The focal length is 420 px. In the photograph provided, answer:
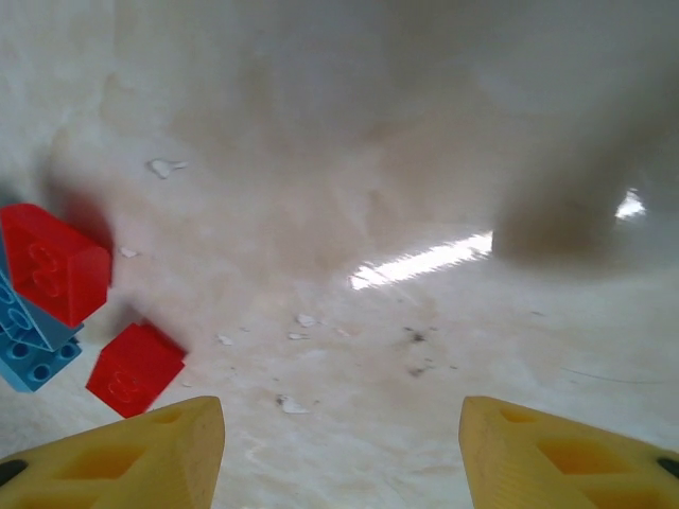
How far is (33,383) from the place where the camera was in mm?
219

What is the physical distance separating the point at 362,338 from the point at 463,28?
3.93 inches

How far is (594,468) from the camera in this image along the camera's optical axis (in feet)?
0.228

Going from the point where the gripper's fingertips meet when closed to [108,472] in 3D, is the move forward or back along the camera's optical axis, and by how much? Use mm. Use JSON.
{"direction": "back", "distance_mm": 22}

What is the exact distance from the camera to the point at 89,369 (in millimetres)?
254

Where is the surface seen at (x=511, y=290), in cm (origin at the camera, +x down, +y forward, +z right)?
(0.9, 11.5, 4.8)

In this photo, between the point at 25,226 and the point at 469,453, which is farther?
the point at 25,226

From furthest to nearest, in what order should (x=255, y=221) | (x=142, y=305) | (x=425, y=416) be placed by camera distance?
(x=142, y=305)
(x=425, y=416)
(x=255, y=221)

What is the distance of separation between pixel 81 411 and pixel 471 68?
1.113 ft

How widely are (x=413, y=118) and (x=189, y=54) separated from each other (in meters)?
0.064

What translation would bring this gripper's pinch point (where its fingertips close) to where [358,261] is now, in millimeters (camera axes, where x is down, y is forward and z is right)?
(-35, 37, 5)

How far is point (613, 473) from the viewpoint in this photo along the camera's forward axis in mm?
61

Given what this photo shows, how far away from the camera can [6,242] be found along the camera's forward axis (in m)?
0.158

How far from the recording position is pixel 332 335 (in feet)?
0.503

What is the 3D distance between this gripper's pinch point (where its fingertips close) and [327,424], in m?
0.102

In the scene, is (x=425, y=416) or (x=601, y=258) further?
(x=425, y=416)

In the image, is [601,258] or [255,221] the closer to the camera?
[601,258]

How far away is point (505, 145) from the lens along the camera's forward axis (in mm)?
96

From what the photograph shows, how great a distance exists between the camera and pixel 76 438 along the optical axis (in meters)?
0.071

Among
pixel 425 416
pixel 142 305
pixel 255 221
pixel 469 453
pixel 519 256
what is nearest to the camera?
pixel 469 453

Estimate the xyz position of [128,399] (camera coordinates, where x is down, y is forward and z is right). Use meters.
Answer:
(0.068, 0.200, -0.102)

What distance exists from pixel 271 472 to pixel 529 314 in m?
0.184

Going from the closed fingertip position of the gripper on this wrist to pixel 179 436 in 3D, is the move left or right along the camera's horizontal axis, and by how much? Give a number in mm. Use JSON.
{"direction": "left", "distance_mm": 28}

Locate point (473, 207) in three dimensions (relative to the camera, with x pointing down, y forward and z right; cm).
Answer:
(-1.3, 10.7, 3.4)

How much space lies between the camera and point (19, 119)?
0.153m

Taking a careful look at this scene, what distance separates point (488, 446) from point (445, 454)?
0.327 ft
